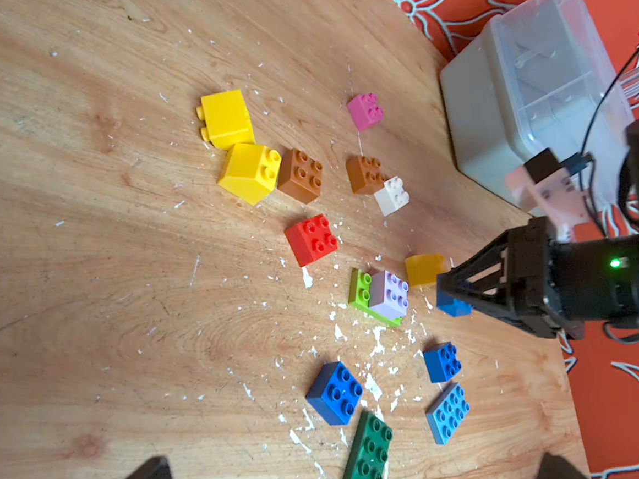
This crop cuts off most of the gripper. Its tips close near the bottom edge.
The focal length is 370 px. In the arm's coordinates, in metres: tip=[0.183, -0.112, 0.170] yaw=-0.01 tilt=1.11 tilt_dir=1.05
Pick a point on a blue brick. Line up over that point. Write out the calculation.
Blue brick: pixel (333, 396)
Where the gripper would land: (142, 458)
Offset right in the picture: about 0.113 m
Offset up in the picture: about 0.036 m
Picture right, in the arm's axes = (cos(yaw), sin(yaw)) = (cos(-0.01), sin(-0.01)) = (1.000, -0.010)
Picture up, in the arm's axes = (-sin(yaw), cos(yaw)) = (0.010, 1.000)
Move = offset right * picture right + offset up * picture up = 0.113 * (1.000, -0.010) + 0.036 * (0.010, 1.000) = (0.113, 0.035) m
New position = tip + move = (0.183, -0.112) + (0.113, 0.035) = (0.296, -0.077) m
Distance to move = sqrt(0.113^2 + 0.035^2) = 0.118 m
Lined up already (within 0.02 m)? 0.118 >= 0.02, so no
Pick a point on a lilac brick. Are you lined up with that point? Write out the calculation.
Lilac brick: pixel (388, 300)
Where the gripper would land: (142, 458)
Offset right in the picture: about 0.172 m
Offset up in the picture: about 0.118 m
Picture right, in the arm's axes = (cos(yaw), sin(yaw)) = (cos(-0.01), sin(-0.01)) = (1.000, -0.010)
Picture up, in the arm's axes = (-sin(yaw), cos(yaw)) = (0.010, 1.000)
Move = offset right * picture right + offset up * picture up = 0.172 * (1.000, -0.010) + 0.118 * (0.010, 1.000) = (0.173, 0.116) m
New position = tip + move = (0.183, -0.112) + (0.173, 0.116) = (0.356, 0.004) m
Distance to move = sqrt(0.173^2 + 0.116^2) = 0.208 m
Lined up (within 0.02 m)? 0.208 >= 0.02, so no
